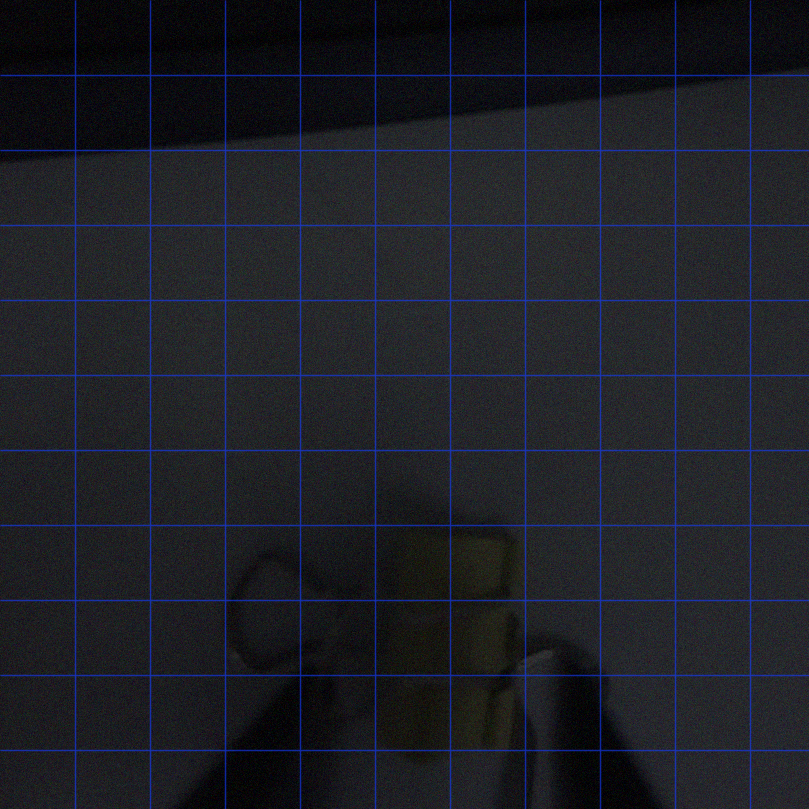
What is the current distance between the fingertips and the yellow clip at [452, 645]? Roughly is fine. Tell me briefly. I estimate 2 cm.
